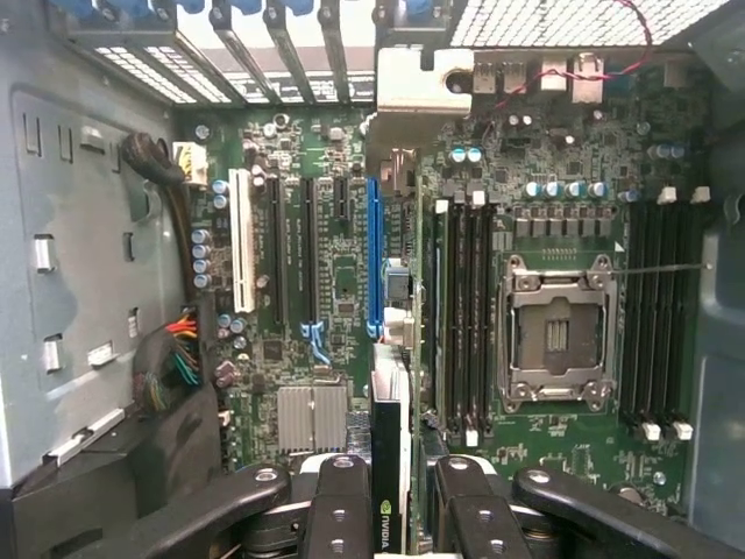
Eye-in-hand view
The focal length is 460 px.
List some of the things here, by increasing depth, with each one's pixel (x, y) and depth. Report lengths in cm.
colorful wire bundle: [155, 391]; 22.7 cm
colorful wire bundle: [184, 331]; 25.8 cm
green motherboard: [546, 243]; 28.7 cm

